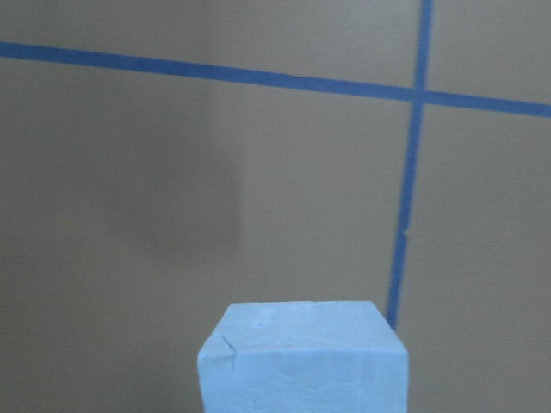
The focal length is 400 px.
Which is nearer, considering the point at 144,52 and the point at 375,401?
the point at 375,401

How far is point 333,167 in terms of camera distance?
0.303 m

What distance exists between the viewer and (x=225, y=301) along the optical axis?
30.0cm

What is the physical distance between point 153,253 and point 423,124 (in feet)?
0.740

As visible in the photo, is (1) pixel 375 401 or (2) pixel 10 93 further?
(2) pixel 10 93

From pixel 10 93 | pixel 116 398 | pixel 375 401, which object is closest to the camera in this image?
pixel 375 401

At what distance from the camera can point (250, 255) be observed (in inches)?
11.80

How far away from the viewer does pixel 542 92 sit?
31.7cm

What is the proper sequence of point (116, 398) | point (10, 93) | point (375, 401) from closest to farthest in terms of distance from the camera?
point (375, 401) < point (10, 93) < point (116, 398)

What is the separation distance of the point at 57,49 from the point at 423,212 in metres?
0.293

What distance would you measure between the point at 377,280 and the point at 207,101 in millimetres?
187

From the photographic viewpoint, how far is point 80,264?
28.7cm

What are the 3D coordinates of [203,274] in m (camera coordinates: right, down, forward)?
(-0.053, 0.050, 0.297)

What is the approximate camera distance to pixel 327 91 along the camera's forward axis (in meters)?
0.299

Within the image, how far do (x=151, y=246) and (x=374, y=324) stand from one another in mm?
196

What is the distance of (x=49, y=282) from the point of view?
285mm

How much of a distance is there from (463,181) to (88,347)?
311 mm

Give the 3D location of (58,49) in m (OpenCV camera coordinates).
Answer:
(-0.150, -0.110, 0.277)

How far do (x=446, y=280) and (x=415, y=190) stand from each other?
76 mm

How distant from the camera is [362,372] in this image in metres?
0.124

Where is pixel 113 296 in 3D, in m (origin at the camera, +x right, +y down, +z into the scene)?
(-0.118, 0.064, 0.291)

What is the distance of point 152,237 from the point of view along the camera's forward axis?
0.291 m

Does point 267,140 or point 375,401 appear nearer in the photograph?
point 375,401
